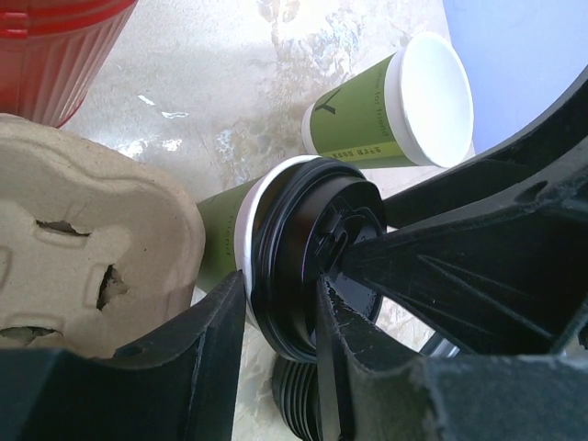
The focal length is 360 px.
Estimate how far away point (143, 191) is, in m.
0.147
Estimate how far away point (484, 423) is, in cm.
3.0
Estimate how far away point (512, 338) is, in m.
0.121
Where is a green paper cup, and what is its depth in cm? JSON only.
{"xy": [402, 114], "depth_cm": 21.2}
